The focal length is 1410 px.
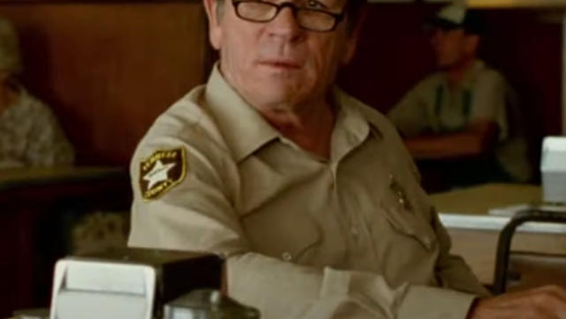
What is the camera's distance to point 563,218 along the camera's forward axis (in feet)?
10.7

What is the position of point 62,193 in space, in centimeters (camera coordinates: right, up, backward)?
(-79, -12, -510)

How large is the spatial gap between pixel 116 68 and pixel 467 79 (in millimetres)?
1759

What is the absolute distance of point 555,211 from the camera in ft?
11.1

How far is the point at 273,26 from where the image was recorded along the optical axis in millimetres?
2051

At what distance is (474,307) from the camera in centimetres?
169

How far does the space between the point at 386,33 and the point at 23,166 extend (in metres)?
2.43

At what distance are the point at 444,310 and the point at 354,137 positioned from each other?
0.58 meters

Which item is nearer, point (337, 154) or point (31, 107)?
point (337, 154)

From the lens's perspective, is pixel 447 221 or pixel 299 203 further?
pixel 447 221

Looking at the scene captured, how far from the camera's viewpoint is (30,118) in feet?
18.5

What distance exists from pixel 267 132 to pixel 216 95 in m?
0.11

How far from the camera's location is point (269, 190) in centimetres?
202

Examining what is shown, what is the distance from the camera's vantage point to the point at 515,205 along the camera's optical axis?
12.5ft

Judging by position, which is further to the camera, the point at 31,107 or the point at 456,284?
the point at 31,107

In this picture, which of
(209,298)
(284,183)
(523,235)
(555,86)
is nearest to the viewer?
(209,298)

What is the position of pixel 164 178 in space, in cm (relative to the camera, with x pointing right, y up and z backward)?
(-16, -3, -191)

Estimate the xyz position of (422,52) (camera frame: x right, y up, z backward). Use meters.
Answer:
(0.73, 0.56, -7.36)

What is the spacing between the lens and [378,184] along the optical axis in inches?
86.6

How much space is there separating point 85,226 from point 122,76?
84 cm

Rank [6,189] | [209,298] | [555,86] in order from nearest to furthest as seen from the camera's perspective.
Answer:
[209,298] < [6,189] < [555,86]

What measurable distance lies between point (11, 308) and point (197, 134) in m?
3.09

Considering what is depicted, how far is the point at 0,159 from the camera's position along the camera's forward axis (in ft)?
18.3
